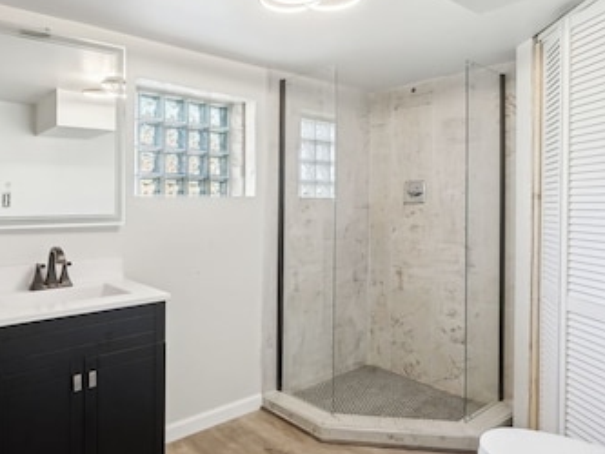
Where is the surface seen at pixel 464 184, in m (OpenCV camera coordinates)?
(1.03, -0.29, 3.17)

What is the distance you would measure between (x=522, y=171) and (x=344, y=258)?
1.24 m

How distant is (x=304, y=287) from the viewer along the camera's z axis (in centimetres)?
309

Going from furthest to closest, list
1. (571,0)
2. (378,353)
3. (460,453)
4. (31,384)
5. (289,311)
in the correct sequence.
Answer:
(378,353) → (289,311) → (460,453) → (571,0) → (31,384)

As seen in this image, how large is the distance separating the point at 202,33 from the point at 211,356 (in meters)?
1.79

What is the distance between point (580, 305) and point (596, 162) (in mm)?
595

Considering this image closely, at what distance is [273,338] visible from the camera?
3.11m

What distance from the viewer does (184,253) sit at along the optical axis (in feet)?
8.74

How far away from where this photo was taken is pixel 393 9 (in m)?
2.04

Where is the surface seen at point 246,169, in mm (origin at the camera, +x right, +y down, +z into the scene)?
(-357, -360, 2930)

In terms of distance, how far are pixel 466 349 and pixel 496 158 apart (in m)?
1.15

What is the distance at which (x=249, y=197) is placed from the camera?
295 centimetres

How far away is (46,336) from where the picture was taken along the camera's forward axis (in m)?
1.71

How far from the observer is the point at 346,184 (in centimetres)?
318

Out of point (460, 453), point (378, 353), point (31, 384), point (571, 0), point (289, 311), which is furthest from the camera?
point (378, 353)

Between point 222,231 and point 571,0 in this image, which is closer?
point 571,0

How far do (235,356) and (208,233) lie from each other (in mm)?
778

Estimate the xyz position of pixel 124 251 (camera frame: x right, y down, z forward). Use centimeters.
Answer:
(-91, 12, 241)

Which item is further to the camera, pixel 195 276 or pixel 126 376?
pixel 195 276

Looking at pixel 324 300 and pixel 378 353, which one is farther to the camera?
pixel 378 353

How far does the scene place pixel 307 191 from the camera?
119 inches

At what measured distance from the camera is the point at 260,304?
121 inches

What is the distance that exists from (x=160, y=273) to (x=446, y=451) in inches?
68.9
